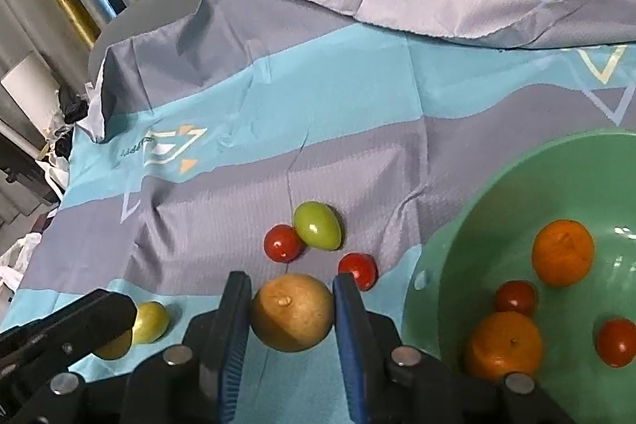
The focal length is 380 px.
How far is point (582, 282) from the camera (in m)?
0.183
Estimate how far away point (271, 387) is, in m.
0.236
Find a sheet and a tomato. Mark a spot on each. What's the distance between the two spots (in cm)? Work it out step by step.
Sheet: at (371, 95), depth: about 42.2 cm
Tomato: at (353, 259), depth: about 26.2 cm
Difference across the image: about 16.3 cm
Depth difference = 42.2 - 26.2 = 16.0 cm
Total distance = sqrt(difference across the image^2 + depth difference^2) = sqrt(16.3^2 + 16.0^2) = 22.8 cm
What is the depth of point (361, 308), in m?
0.098
